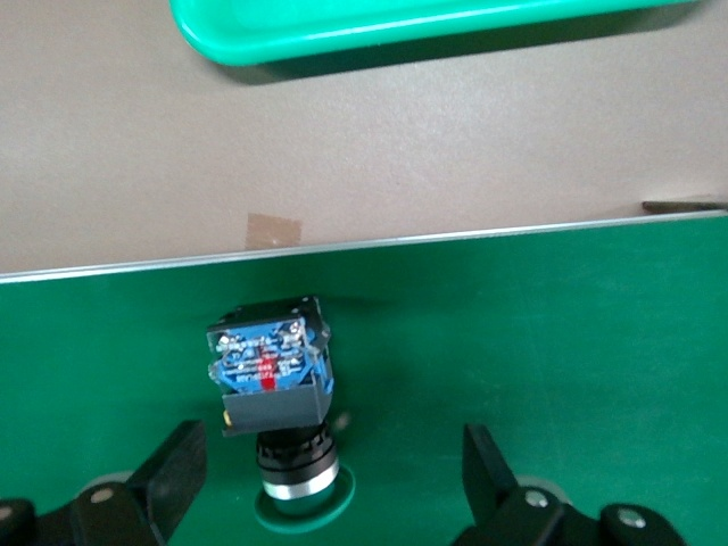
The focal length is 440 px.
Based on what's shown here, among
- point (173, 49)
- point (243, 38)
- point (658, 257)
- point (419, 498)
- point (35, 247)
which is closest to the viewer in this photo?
point (658, 257)

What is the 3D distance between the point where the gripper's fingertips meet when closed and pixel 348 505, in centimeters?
4.1

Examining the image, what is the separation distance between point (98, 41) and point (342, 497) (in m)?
0.249

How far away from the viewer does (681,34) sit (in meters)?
0.204

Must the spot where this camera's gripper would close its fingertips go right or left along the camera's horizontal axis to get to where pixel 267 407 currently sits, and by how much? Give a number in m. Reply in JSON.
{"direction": "left", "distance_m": 0.022}

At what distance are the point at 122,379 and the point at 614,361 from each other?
0.194 m

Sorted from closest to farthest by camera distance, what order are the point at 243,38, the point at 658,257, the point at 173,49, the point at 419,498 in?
1. the point at 658,257
2. the point at 419,498
3. the point at 243,38
4. the point at 173,49

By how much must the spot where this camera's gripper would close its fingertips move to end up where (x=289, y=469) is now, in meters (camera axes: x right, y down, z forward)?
(-0.017, 0.009, -0.009)

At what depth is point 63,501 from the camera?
19.2cm

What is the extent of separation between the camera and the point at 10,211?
243 mm

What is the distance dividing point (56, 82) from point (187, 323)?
16.0 centimetres

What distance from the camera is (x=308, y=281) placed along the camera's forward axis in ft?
0.545

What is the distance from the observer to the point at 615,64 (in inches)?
8.19

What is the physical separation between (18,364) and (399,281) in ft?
0.529

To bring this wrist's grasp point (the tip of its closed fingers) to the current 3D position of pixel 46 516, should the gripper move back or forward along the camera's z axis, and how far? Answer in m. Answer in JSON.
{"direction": "back", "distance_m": 0.058}

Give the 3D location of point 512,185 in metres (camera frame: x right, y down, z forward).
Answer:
(0.074, -0.045, 0.222)

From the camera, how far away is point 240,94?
0.731 ft

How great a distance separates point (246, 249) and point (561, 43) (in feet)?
0.615

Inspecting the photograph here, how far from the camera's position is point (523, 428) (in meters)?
0.171

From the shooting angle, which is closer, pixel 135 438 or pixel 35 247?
pixel 135 438

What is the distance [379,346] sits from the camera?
169 mm

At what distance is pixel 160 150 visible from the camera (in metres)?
0.231

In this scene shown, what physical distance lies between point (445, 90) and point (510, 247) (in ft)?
0.328

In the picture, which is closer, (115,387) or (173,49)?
(115,387)

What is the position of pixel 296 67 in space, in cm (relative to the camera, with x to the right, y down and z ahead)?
(-3.5, -10.3, 21.8)

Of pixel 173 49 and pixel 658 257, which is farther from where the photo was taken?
pixel 173 49

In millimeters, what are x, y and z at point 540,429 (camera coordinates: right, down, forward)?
(68, 60, 170)
